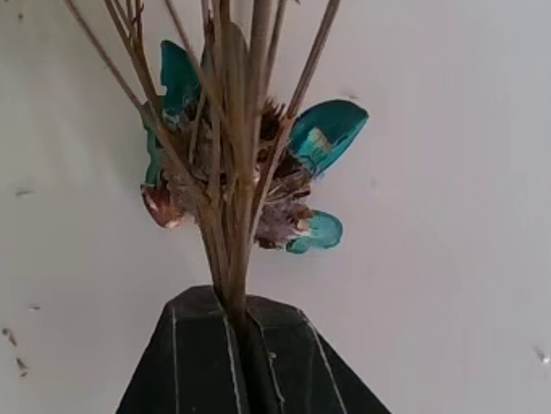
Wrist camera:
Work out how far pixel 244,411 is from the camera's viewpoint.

around 6.7 cm

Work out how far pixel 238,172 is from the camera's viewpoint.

around 9.3 cm

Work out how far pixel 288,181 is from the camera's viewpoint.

around 12.6 cm

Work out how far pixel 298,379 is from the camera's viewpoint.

around 7.2 cm

